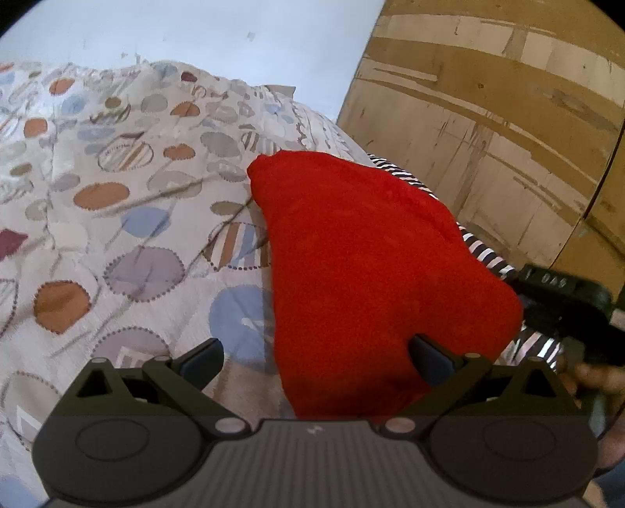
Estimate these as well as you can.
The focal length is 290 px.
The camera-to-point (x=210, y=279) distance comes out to 9 in.
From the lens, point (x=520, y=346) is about 14 in away.
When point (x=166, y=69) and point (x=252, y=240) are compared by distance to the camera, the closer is point (x=252, y=240).
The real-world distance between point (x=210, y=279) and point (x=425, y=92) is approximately 45 in.
